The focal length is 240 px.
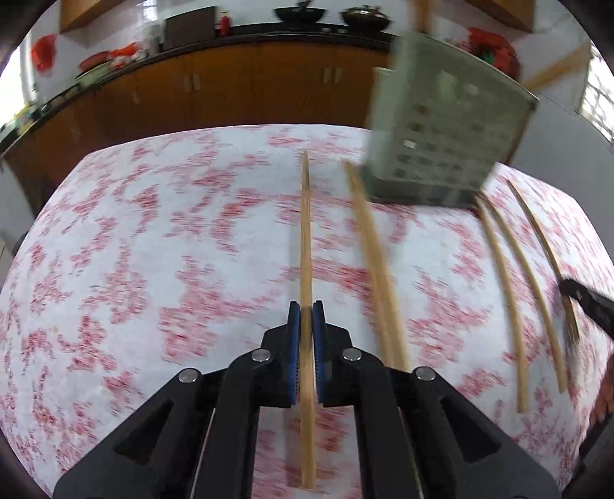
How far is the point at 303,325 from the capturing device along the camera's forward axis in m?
0.119

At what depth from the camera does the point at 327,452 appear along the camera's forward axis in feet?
0.268

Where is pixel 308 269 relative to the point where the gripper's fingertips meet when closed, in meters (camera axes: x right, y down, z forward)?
(0.002, -0.023, 0.013)

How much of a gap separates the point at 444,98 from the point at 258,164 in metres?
0.171

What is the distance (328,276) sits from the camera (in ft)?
0.473

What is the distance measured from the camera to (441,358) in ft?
0.367

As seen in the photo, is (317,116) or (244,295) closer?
(244,295)

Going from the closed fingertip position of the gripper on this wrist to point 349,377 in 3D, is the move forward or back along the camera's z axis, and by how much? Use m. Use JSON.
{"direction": "back", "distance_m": 0.065}

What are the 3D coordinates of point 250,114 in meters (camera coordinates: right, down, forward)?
(-0.310, -0.750, 1.135)

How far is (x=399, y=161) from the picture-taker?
161 mm

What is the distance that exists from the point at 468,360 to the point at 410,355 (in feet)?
0.143

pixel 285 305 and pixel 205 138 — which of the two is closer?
pixel 285 305

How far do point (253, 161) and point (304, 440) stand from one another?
0.226 metres

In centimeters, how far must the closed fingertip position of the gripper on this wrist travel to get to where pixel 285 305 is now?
1.2

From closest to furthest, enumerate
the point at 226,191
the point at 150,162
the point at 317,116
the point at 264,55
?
1. the point at 226,191
2. the point at 150,162
3. the point at 264,55
4. the point at 317,116

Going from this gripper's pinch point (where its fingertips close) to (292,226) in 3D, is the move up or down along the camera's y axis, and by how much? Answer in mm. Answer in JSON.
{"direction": "up", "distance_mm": 51}

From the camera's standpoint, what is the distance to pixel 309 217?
0.173 metres

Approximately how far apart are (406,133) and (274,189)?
11.4 centimetres

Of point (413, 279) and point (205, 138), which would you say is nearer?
point (413, 279)

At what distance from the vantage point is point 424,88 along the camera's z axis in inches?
4.32

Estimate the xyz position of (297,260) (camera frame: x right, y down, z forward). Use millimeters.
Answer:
(-6, 7, 150)

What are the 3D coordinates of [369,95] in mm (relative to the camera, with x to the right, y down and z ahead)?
(342, -839, 1056)

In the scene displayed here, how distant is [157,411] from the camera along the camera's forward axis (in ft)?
0.143

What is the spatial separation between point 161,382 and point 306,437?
80 mm

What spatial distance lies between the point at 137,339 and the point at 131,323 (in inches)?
0.49

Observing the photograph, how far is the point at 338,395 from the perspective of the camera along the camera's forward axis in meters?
0.061

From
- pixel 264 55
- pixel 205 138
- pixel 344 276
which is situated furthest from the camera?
pixel 264 55
